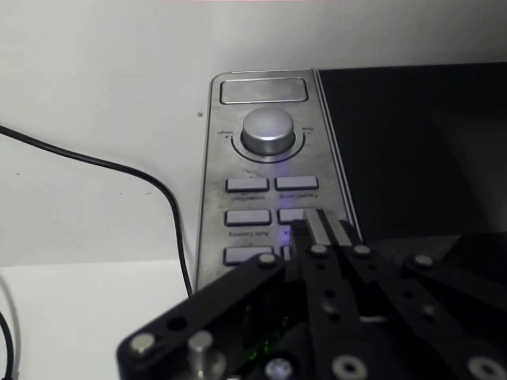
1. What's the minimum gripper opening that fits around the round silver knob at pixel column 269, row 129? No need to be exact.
30 millimetres.
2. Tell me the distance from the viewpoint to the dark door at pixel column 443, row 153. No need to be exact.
211 millimetres.
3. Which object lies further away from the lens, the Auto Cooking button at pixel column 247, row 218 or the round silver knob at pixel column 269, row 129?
The round silver knob.
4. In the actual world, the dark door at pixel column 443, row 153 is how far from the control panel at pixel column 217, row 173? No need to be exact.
132 millimetres.
